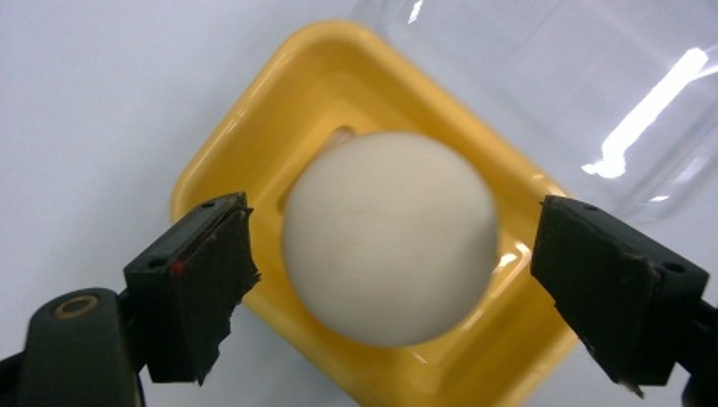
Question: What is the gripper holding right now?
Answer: Nothing; its jaws are apart.

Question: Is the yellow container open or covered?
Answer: Open at the top.

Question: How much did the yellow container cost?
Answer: The photo can't show what the yellow container cost.

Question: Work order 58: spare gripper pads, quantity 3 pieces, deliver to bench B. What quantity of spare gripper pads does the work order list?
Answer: 3 pieces.

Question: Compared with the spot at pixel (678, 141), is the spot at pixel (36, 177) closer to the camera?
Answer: No.

